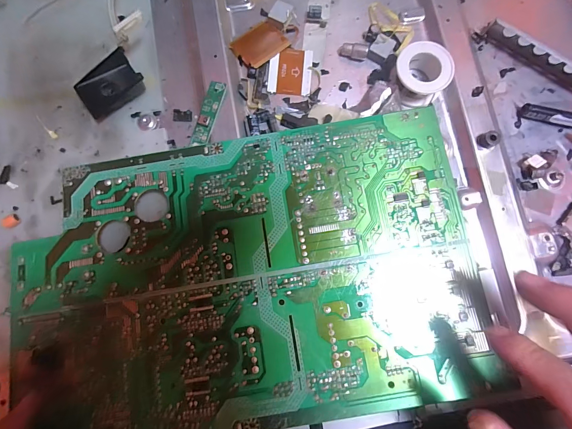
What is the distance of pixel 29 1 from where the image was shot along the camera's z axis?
249 mm

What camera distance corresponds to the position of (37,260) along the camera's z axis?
0.210 meters

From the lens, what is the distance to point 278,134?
0.222 metres

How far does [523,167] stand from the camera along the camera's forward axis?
23.8cm

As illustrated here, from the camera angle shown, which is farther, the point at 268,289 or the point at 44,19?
the point at 44,19

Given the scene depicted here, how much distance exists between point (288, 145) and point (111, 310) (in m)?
0.166

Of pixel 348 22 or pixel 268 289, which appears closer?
pixel 268 289

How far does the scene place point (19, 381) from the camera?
19.7 cm

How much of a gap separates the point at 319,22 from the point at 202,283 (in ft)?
0.759

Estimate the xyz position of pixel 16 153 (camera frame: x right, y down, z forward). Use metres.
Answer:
(-0.207, -0.047, 0.231)

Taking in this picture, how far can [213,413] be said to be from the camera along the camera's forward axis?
191mm

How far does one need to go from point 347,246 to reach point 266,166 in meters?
0.080

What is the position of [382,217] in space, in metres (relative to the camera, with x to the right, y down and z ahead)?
(0.067, 0.002, 0.209)

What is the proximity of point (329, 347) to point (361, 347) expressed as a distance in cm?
2.1

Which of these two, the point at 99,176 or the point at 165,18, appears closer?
the point at 99,176

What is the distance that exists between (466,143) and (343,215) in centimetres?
12.0

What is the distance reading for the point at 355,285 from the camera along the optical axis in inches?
7.93

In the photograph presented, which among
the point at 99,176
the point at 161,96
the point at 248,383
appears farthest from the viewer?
the point at 161,96

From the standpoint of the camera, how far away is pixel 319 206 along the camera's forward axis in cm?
21.2

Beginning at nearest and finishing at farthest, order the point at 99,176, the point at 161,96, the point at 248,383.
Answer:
1. the point at 248,383
2. the point at 99,176
3. the point at 161,96

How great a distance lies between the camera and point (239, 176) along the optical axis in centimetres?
21.7

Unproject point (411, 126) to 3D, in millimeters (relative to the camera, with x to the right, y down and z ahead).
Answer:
(92, -65, 220)

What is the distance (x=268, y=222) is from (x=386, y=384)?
128 millimetres
